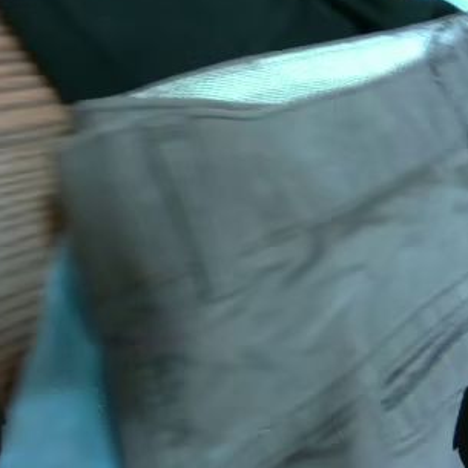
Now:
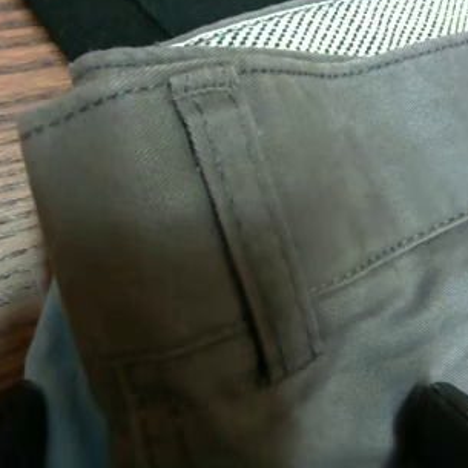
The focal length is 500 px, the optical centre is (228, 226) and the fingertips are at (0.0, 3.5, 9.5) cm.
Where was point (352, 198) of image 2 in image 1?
[262, 197]
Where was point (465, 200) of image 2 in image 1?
[338, 199]
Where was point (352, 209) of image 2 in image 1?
[262, 203]
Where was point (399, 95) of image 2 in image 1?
[294, 132]
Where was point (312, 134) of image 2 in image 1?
[235, 157]
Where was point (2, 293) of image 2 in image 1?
[18, 265]
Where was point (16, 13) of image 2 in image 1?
[25, 64]
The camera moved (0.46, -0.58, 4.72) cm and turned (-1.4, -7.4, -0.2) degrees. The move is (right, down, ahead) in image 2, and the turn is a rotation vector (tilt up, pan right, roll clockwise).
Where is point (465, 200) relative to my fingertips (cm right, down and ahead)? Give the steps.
Same point in image 1: (338, 199)
Lens distortion: small
Corrected for the turn = (338, 199) rotated by (1.4, 7.4, 0.2) degrees = (408, 186)
Disparity in x = 408 - 465 = -57 px
Pixels from centre = 408 - 228 = 180 px
Depth = (focal length * move right - pixels from centre * move ahead) / disparity = (500 * 0.46 - 180 * 4.72) / (-57) = (230 - 849.6) / (-57) = -619.6 / (-57) = 10.9 cm
Right of the camera = (x - centre x) * depth / focal length = (465 - 228) * 10.9 / 500 = 5.2 cm
Down from the camera = (y - centre y) * depth / focal length = (200 - 226) * 10.9 / 500 = -0.6 cm
Offset = (right, down, depth) - fingertips = (5.2, -0.6, 10.9) - (0.0, 3.5, 9.5) = (5.2, -4.1, 1.4) cm
Would the fingertips close on that exact spot? no
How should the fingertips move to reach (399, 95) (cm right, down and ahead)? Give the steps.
Same point in image 1: (294, 132)
Lens distortion: small
Corrected for the turn = (294, 132) rotated by (1.4, 7.4, 0.2) degrees = (362, 117)
Disparity in x = 362 - 399 = -37 px
Pixels from centre = 362 - 228 = 134 px
Depth = (focal length * move right - pixels from centre * move ahead) / disparity = (500 * 0.46 - 134 * 4.72) / (-37) = (230 - 632.48) / (-37) = -402.48 / (-37) = 10.9 cm
Right of the camera = (x - centre x) * depth / focal length = (399 - 228) * 10.9 / 500 = 3.7 cm
Down from the camera = (y - centre y) * depth / focal length = (95 - 226) * 10.9 / 500 = -2.9 cm
Offset = (right, down, depth) - fingertips = (3.7, -2.9, 10.9) - (0.0, 3.5, 9.5) = (3.7, -6.4, 1.4) cm
Would the fingertips close on that exact spot? no
